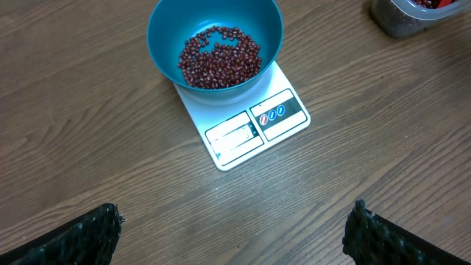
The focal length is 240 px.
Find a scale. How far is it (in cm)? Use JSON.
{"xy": [244, 122], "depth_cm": 34.4}
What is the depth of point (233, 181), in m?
0.342
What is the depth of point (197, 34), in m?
0.361
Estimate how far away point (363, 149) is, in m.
0.348
